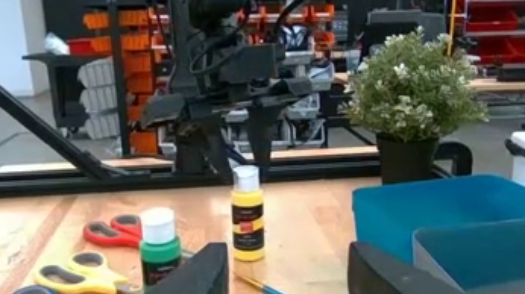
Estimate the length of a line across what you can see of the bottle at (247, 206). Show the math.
True size: about 10.0 cm
Edges: (247, 165), (247, 259)
Size in the image = 259 - 165 = 94 px
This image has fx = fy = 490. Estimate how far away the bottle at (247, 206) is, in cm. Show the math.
Distance = focal length * true size / size in the image = 490 * 10.0 / 94 = 52.1 cm
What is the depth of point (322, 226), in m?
0.606
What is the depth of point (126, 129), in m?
2.820
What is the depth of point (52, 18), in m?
4.320
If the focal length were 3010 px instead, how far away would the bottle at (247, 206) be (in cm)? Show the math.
Distance = focal length * true size / size in the image = 3010 * 10.0 / 94 = 320.2 cm
